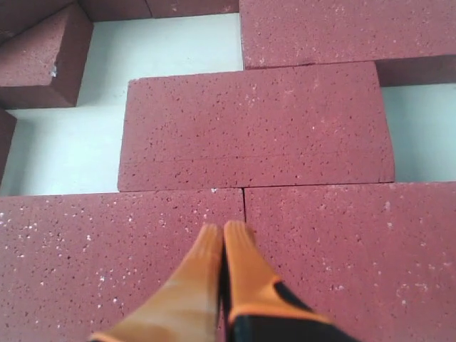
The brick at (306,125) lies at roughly 311 millimeters from the camera.
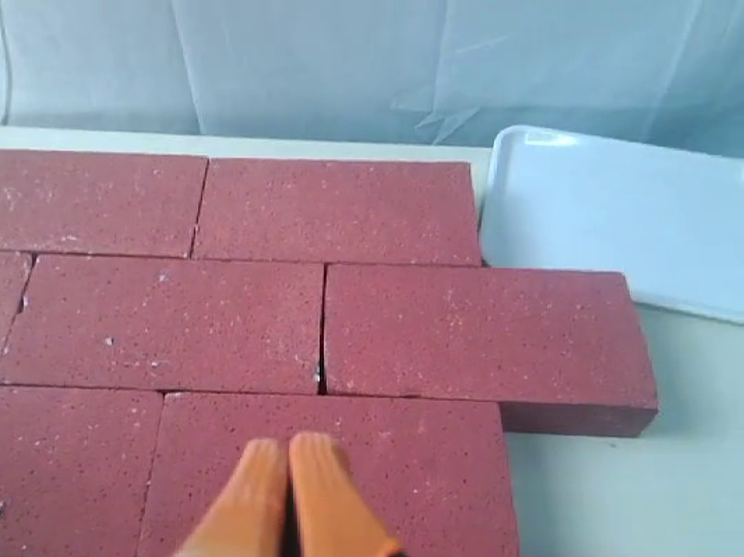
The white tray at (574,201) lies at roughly 660 millimeters from the camera.
